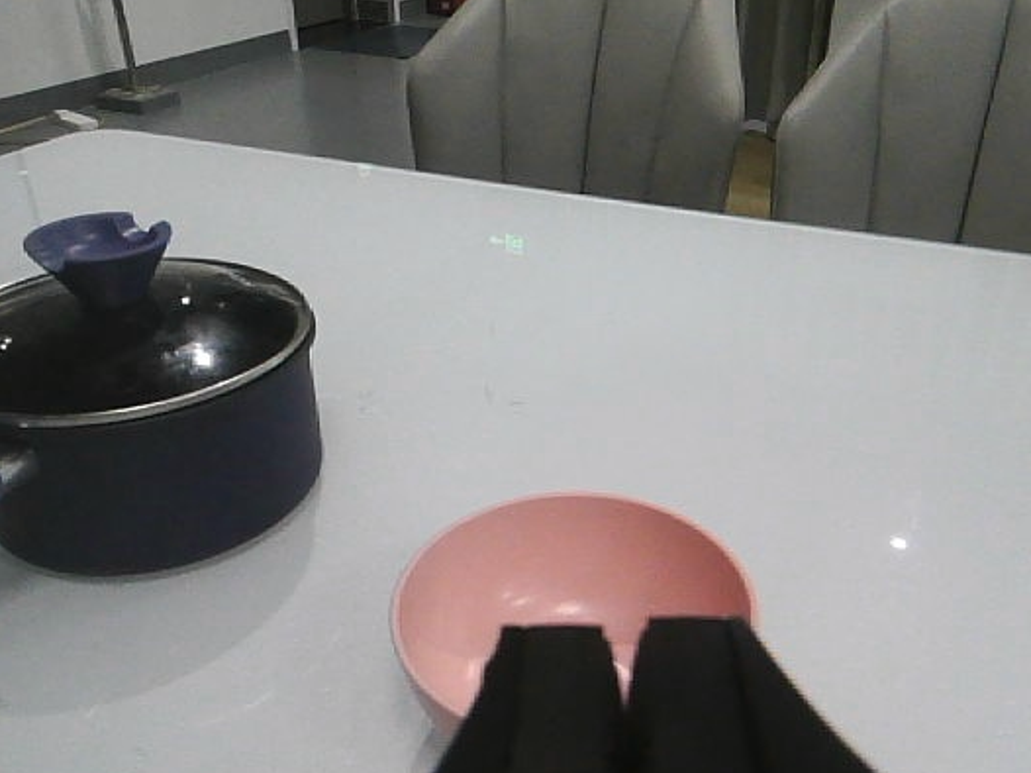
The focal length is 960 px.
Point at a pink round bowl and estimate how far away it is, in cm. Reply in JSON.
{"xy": [592, 560], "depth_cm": 41.8}
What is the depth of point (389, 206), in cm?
89.7
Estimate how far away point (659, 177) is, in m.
1.356
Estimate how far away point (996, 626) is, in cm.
43.9
